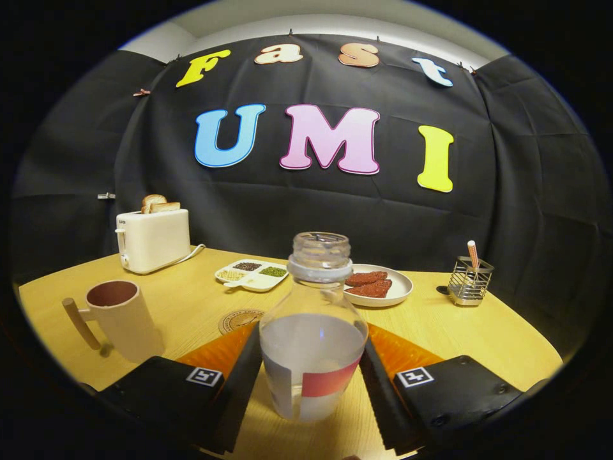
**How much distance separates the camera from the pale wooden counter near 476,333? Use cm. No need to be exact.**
21 cm

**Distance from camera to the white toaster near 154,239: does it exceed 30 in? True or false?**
False

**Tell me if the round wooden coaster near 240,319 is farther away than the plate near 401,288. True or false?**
False

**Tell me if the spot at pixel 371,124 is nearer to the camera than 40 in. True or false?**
True

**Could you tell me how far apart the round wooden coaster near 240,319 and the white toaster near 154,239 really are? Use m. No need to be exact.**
0.34 m

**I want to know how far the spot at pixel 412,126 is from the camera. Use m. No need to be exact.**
0.61 m

